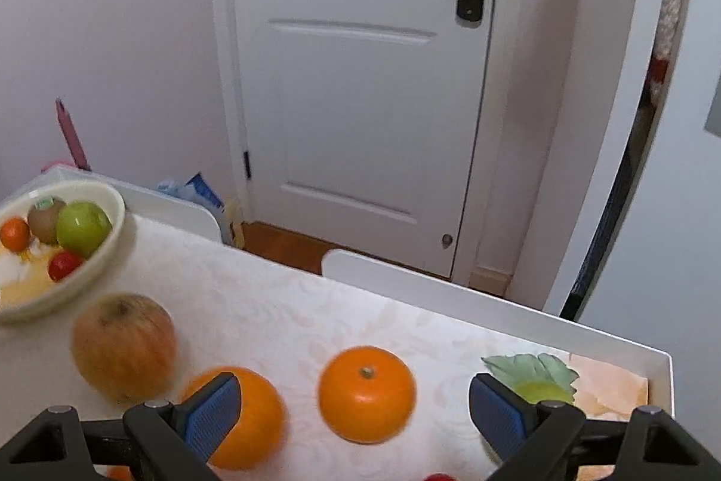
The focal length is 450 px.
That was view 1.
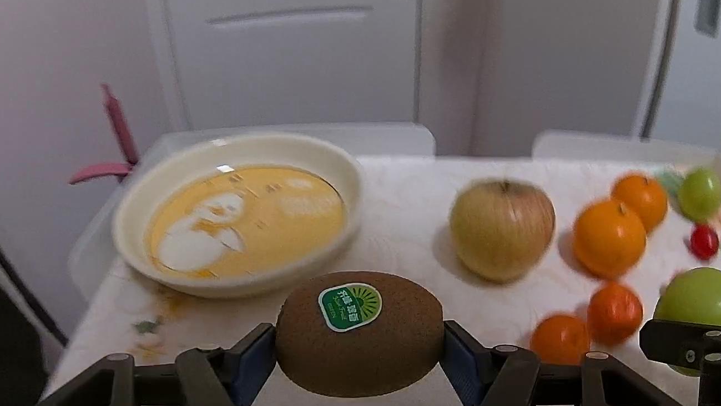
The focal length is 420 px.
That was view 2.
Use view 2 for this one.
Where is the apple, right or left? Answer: Right.
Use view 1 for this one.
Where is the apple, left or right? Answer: Left.
